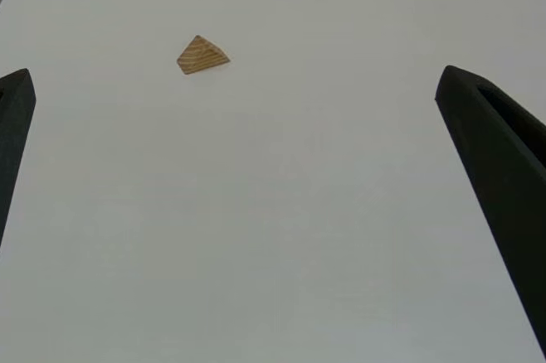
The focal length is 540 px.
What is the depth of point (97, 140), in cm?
44.9
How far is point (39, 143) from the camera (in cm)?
44.7
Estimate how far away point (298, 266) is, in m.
0.358
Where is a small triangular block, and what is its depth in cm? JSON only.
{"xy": [202, 55], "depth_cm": 52.9}
